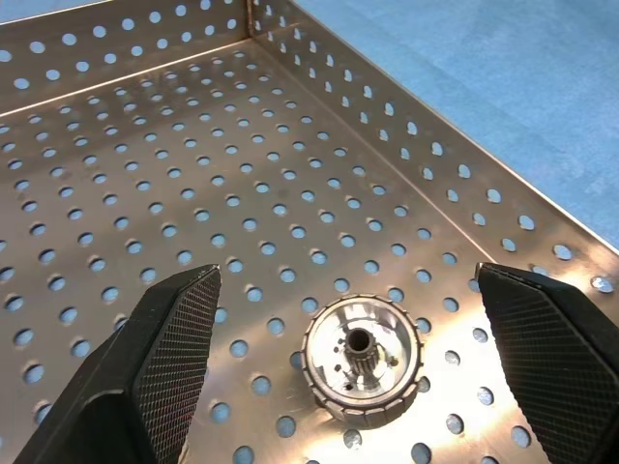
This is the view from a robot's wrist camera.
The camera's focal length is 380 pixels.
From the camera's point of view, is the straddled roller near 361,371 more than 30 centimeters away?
no
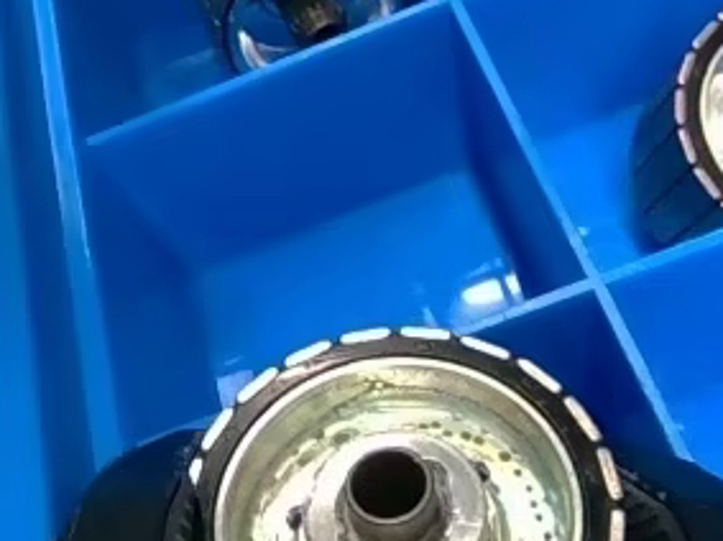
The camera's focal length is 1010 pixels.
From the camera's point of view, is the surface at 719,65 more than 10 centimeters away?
yes
